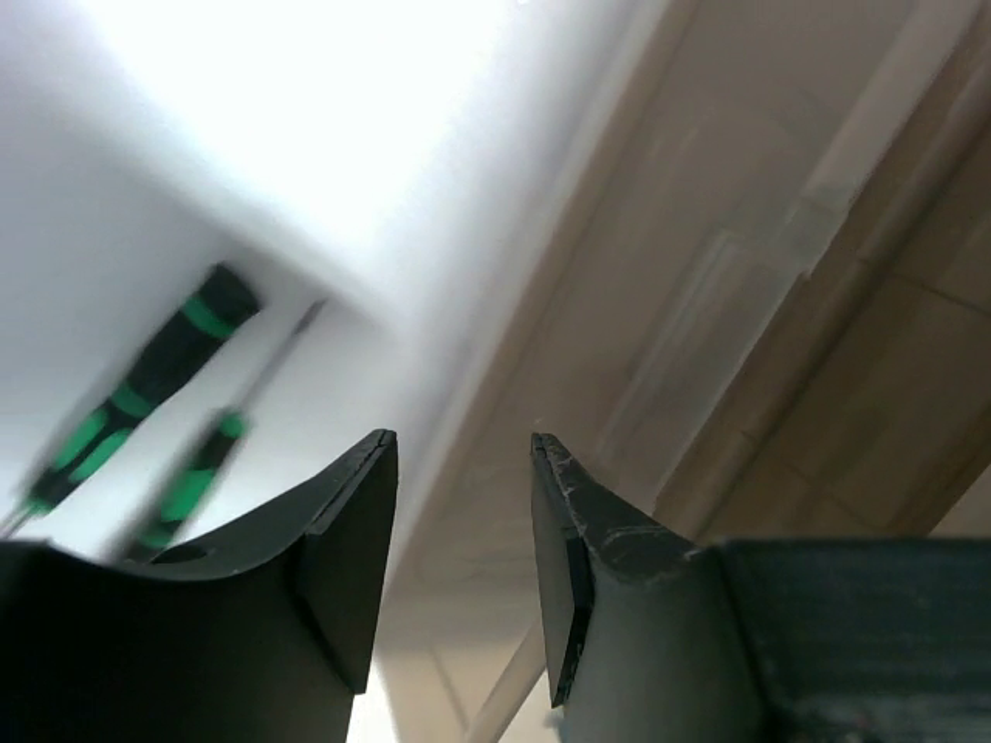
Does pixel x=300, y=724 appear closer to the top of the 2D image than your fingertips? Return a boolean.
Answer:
False.
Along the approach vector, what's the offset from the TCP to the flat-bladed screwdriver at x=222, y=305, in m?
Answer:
Around 0.045 meters forward.
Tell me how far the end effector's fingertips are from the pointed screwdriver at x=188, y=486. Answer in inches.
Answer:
Looks like 4.8 inches.
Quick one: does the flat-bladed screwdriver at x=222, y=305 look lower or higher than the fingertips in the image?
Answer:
In the image, the flat-bladed screwdriver at x=222, y=305 appears higher than the fingertips.
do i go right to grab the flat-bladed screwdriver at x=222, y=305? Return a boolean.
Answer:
false
